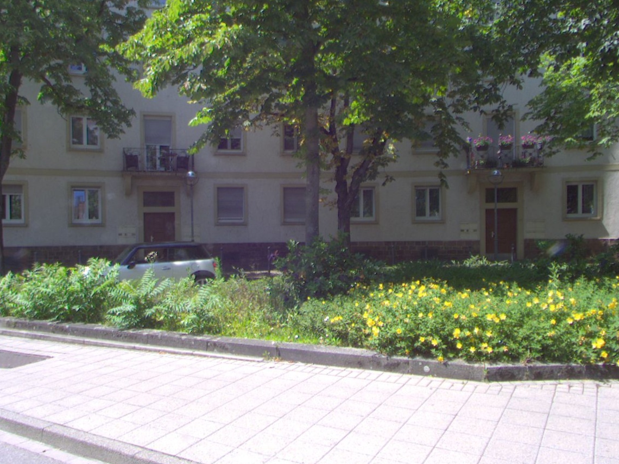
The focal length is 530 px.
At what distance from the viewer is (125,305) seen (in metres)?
7.70

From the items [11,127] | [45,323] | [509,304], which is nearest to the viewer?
[509,304]

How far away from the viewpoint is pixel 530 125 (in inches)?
960

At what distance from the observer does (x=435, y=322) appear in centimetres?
538

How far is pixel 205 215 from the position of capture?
23509 millimetres

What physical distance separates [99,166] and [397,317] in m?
19.4

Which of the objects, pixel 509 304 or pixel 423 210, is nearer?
pixel 509 304

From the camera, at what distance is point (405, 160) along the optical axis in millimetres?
24766

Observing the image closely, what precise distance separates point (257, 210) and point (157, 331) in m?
17.1

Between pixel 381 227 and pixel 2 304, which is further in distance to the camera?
pixel 381 227

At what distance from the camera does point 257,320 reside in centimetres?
774

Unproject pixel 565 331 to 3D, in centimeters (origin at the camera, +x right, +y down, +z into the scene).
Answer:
(235, 89, 513)

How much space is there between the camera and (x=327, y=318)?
6.22m

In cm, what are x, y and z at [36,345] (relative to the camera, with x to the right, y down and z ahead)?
(-390, 156, 727)

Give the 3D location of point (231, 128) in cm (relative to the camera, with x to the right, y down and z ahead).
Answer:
(-135, -170, 912)

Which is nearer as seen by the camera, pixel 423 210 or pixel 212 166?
pixel 212 166

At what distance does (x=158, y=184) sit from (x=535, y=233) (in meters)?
16.6

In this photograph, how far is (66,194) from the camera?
2147cm

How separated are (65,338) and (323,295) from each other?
12.4ft

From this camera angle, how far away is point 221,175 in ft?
77.7

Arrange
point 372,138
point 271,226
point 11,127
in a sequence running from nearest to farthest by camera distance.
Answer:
point 11,127
point 372,138
point 271,226

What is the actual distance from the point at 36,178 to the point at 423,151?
16825mm

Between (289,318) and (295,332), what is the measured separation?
33.8 inches
